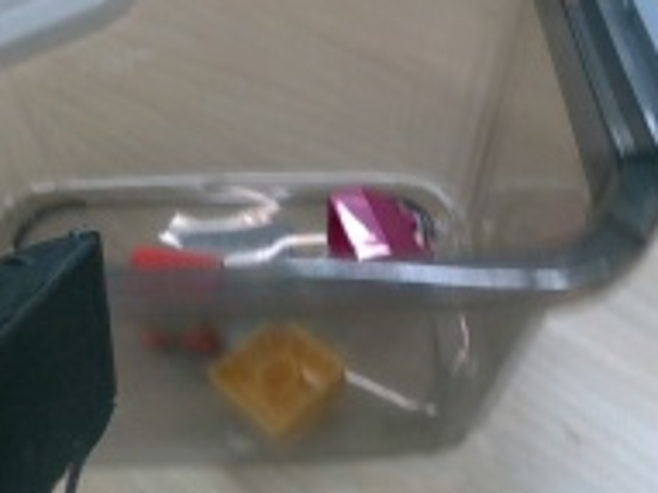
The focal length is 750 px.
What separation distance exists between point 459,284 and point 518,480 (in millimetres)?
134

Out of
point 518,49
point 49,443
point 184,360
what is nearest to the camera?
point 49,443

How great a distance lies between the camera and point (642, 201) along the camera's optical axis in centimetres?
15.1

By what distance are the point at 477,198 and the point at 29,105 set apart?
0.181 m

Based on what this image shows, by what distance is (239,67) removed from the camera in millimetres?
290

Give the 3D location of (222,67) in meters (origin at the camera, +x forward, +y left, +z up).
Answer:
(0.290, 0.041, 0.070)

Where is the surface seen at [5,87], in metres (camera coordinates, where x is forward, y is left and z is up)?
(0.292, 0.124, 0.061)

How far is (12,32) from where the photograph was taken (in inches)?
10.81

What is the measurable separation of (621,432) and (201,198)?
0.626 feet

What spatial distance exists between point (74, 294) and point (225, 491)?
0.600 feet

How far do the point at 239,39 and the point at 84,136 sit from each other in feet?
0.269

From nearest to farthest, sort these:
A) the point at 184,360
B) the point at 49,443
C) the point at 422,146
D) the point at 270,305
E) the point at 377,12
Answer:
the point at 49,443 → the point at 270,305 → the point at 184,360 → the point at 377,12 → the point at 422,146

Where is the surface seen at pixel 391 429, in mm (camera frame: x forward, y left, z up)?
(237, -20, -57)

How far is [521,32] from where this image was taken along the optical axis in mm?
236

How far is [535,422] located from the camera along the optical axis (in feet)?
0.855

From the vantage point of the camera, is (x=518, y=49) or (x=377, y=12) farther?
(x=377, y=12)

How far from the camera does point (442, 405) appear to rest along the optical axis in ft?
0.723

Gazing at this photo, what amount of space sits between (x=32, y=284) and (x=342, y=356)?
0.370 feet

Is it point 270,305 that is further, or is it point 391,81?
point 391,81

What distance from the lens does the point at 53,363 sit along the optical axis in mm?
79

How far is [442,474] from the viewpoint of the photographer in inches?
9.86

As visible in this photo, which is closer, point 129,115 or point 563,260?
point 563,260

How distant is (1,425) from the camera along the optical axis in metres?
0.070
